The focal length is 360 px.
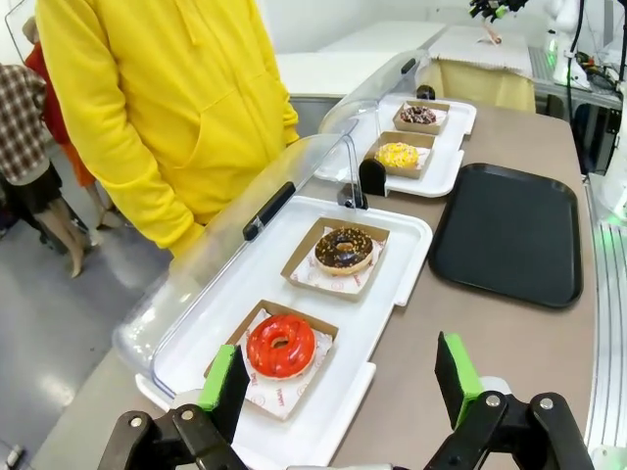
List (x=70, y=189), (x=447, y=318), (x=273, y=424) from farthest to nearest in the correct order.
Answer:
(x=70, y=189)
(x=447, y=318)
(x=273, y=424)

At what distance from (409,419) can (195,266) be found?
30.6cm

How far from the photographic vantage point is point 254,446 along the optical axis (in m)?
0.378

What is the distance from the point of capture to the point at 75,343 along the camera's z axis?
176.4 centimetres

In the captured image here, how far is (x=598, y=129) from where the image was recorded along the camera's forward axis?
1.559 meters

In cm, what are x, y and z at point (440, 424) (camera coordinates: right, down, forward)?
(15.1, 21.9, 36.5)

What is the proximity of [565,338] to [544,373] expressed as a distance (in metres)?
0.070

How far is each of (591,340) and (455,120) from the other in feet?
2.236

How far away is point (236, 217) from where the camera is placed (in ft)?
1.389

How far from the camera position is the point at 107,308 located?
6.311 feet

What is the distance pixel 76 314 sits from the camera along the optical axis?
192.7cm

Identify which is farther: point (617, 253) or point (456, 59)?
point (456, 59)

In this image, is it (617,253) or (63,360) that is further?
(63,360)

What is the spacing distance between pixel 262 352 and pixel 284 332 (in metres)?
0.041

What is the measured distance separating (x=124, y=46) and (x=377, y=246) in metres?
0.514

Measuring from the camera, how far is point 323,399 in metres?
0.413

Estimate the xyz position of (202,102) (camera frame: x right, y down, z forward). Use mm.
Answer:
(-189, -234, 553)

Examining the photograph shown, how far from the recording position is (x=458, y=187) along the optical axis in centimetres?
67.5

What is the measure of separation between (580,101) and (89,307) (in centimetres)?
309.5

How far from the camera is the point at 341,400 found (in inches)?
16.07

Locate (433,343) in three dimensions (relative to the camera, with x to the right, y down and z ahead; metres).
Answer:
(0.162, 0.139, 0.449)

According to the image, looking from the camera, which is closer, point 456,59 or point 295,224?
point 295,224

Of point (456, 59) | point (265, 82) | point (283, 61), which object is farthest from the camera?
point (283, 61)
